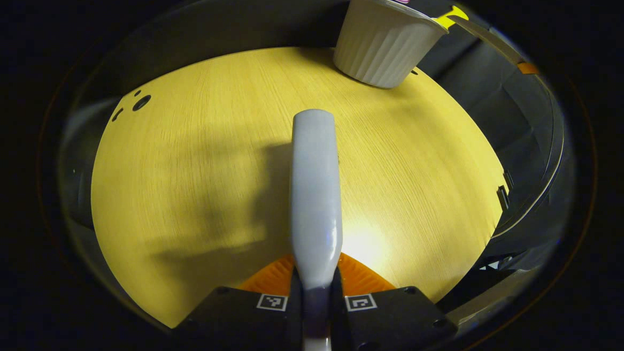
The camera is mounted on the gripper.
The broom at pixel column 315, row 193 is at a depth of 10.5 centimeters.
Looking through the camera, point column 388, row 62 is about 20.3 centimeters away.
In camera coordinates, point column 296, row 279 has a depth of 9.3 centimeters.
Of point column 239, row 141 and point column 455, row 138, the one sitting further away is point column 455, row 138.
